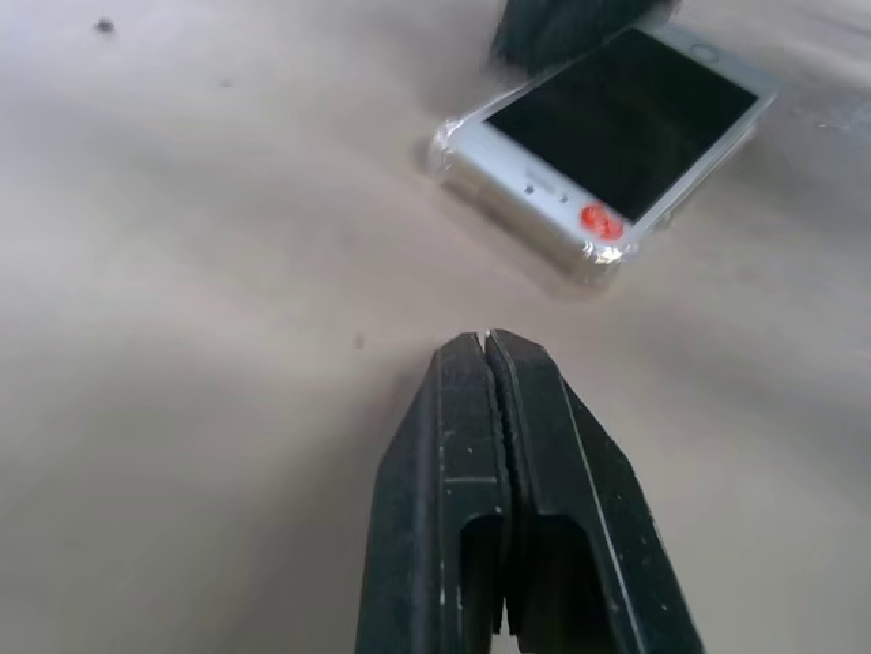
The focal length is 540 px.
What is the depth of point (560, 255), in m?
0.133
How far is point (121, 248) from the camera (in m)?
0.111
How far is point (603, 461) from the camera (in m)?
0.064
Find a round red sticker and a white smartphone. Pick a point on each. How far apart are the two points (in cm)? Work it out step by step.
Round red sticker: at (596, 221), depth ≈ 13.6 cm
White smartphone: at (585, 157), depth ≈ 15.0 cm
Difference across the image ≈ 2.1 cm
Depth difference = 15.0 − 13.6 = 1.4 cm
Distance = √(difference across the image² + depth difference²) = √(2.1² + 1.4²) = 2.5 cm
